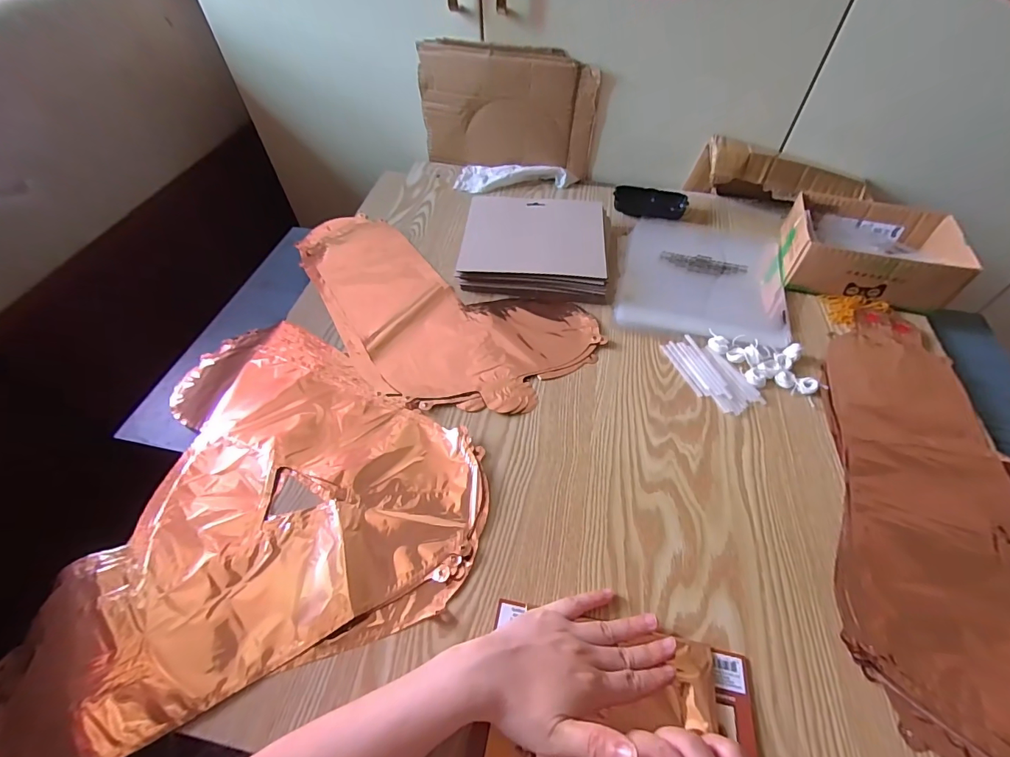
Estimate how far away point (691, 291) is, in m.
0.591
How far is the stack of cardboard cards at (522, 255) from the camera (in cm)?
60.9
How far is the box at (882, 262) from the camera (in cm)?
56.9
